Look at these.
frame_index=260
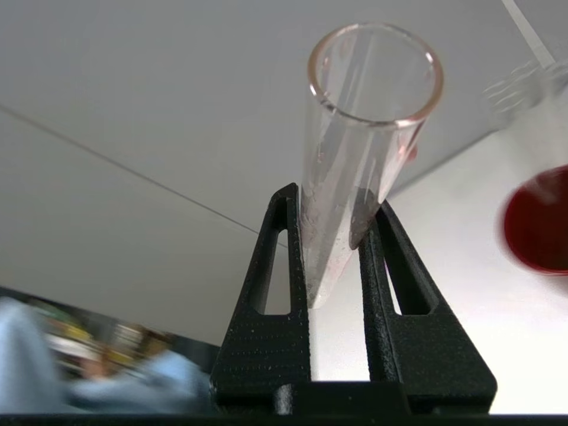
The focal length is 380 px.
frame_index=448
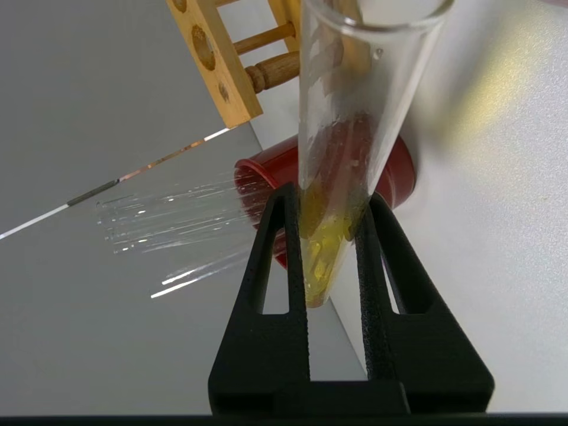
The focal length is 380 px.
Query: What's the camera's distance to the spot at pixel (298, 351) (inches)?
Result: 2.9 inches
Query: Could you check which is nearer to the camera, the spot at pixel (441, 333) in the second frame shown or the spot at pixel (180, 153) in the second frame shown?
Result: The spot at pixel (441, 333) in the second frame shown
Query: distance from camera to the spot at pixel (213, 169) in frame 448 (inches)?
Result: 16.1 inches
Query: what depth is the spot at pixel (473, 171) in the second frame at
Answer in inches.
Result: 7.8 inches
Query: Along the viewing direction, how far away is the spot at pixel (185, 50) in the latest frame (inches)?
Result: 15.1 inches
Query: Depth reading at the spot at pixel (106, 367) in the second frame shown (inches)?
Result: 15.4 inches
